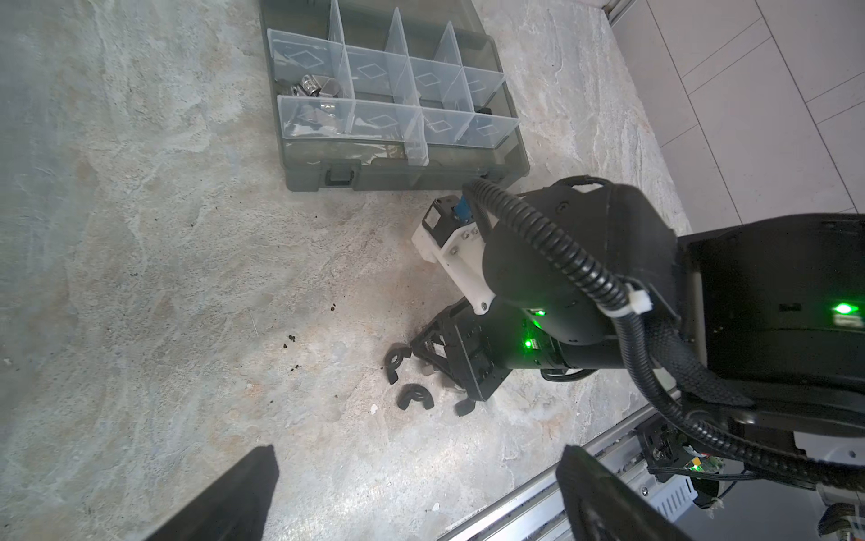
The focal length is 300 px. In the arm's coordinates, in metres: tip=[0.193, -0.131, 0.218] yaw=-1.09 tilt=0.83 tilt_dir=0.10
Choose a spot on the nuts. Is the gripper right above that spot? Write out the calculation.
Nuts: pixel (415, 396)
Going straight down, the gripper lands at: (329, 412)
Gap right in the picture ≈ 0.082 m
Gap up in the picture ≈ 0.012 m
Picture right, in the arm's axes = (cos(yaw), sin(yaw)) = (cos(-1.09), sin(-1.09)) = (0.462, -0.887)
Picture up, in the arm's axes = (-sin(yaw), cos(yaw)) = (0.887, 0.462)
Move = gap right × picture right + gap up × picture up = 0.082 × (0.462, -0.887) + 0.012 × (0.887, 0.462) = (0.049, -0.067) m
New position = tip + move = (0.193, -0.131) + (0.049, -0.067) = (0.242, -0.198) m
Distance to move = √(0.049² + (-0.067)²) = 0.083 m
Lined up (within 0.02 m)? 0.083 ≥ 0.02, so no
